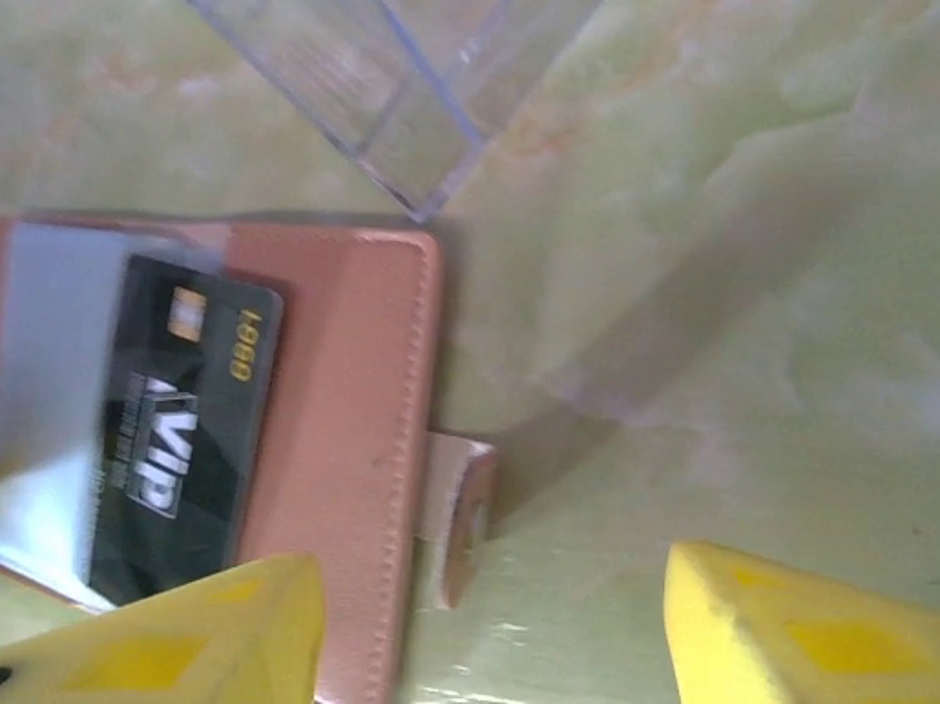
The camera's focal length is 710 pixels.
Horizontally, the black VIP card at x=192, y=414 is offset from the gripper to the left.
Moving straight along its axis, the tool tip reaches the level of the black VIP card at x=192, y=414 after 7cm.
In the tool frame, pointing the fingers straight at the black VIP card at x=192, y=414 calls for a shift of 7cm left and 2cm down.
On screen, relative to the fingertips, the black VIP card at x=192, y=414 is higher.
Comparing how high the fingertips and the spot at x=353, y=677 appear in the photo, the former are higher.
